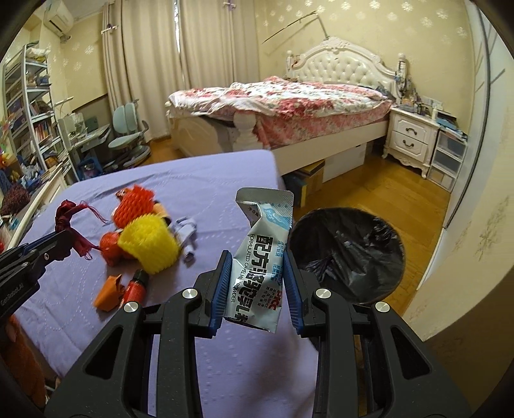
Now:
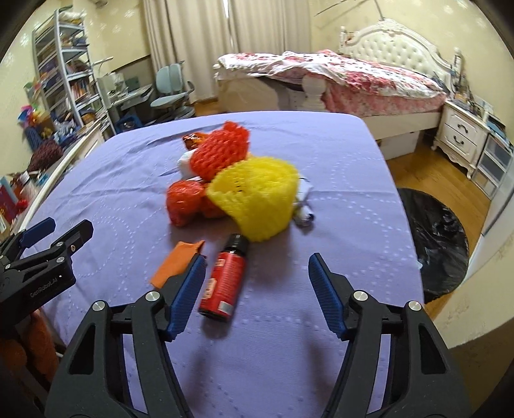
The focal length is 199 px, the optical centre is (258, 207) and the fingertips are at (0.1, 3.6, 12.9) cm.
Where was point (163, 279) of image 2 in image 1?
[100, 303]
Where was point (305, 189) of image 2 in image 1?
[188, 232]
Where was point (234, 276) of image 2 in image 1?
[135, 298]
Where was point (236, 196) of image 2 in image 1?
[129, 245]
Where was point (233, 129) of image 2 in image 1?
[138, 191]
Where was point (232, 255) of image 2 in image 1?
[135, 284]
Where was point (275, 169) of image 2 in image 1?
[152, 224]
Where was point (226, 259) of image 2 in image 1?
[131, 287]
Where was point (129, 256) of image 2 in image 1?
[82, 288]
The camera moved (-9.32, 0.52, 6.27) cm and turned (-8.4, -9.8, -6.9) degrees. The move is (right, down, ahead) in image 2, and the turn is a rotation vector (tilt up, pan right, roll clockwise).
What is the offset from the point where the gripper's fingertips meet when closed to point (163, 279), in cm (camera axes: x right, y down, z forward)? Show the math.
In image 1: (100, 303)
Lens distortion: too large to triangulate
Depth: about 13.9 cm
Right of the camera: about -7.5 cm
Down from the camera: about 5.8 cm
From the fingertips = (right, down, depth) - fingertips = (-7.5, 5.8, 13.9) - (0.1, 3.6, 12.9) = (-7.6, 2.2, 1.0) cm
Between the fingers? no
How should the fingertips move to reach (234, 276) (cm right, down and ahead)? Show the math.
In image 1: (135, 298)
Lens distortion: too large to triangulate
Depth: about 13.9 cm
Right of the camera: about -1.7 cm
Down from the camera: about 5.0 cm
From the fingertips = (right, down, depth) - fingertips = (-1.7, 5.0, 13.9) - (0.1, 3.6, 12.9) = (-1.8, 1.4, 1.0) cm
Between the fingers? maybe
